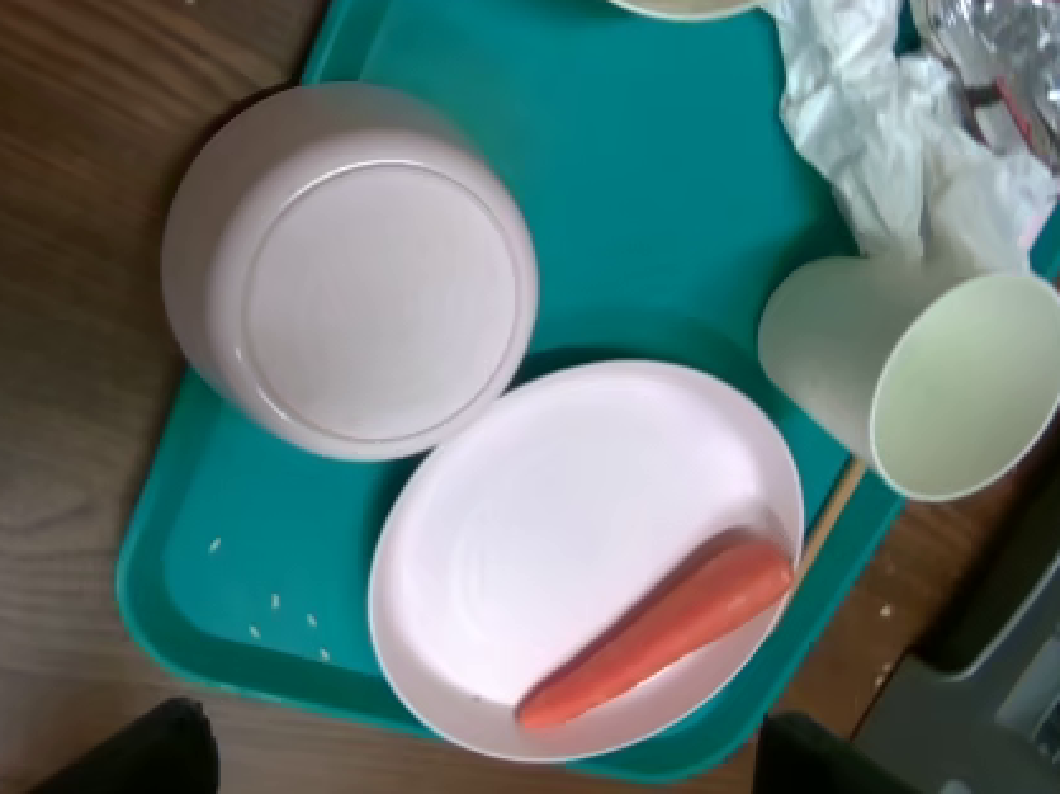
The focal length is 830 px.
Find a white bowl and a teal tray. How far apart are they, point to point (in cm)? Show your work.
White bowl: pixel (346, 234), depth ≈ 22.0 cm
Teal tray: pixel (612, 105), depth ≈ 28.3 cm
Offset in the image plane ≈ 10.1 cm
Depth offset = 28.3 - 22.0 = 6.3 cm
Total distance = √(offset in the image plane² + depth offset²) = √(10.1² + 6.3²) = 11.9 cm
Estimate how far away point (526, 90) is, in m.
0.274
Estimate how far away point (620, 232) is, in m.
0.301
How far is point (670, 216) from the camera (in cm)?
30.3
